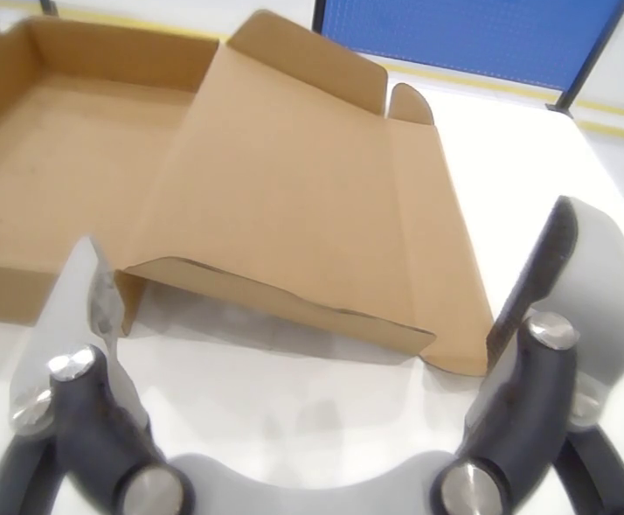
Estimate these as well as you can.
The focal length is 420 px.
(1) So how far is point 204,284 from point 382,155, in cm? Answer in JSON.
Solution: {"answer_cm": 27.1}
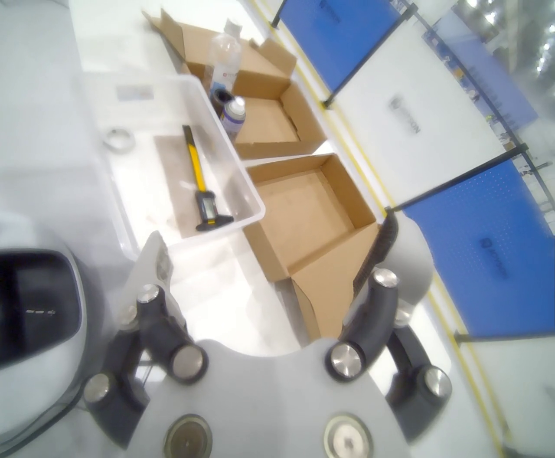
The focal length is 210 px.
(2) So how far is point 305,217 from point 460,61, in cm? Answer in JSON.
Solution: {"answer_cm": 221.1}
